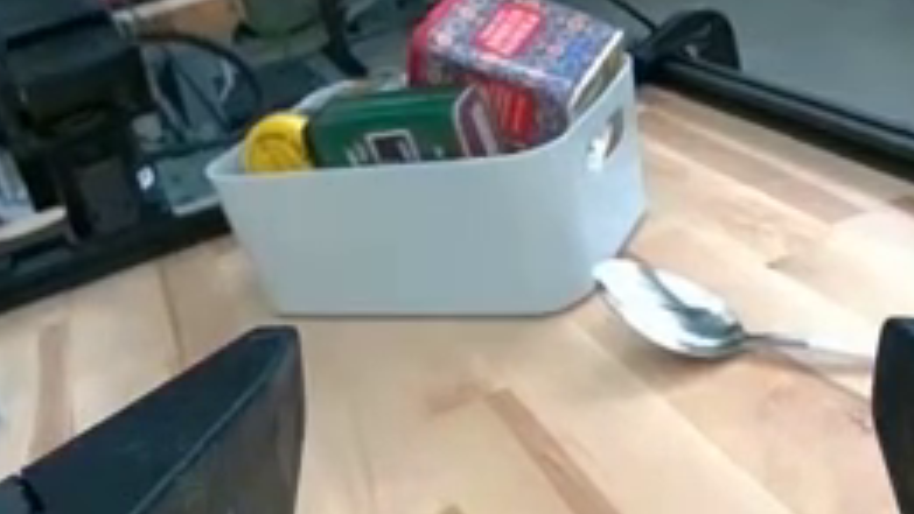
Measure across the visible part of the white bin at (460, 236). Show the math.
Actual span ≈ 20.1 cm
Opposite edges: (252, 261), (642, 178)
Span in the image = √((642 − 252)² + (261 − 178)²) = 399 px
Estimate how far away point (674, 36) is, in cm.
79.2
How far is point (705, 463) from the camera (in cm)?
39.8
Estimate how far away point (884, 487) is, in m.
0.36
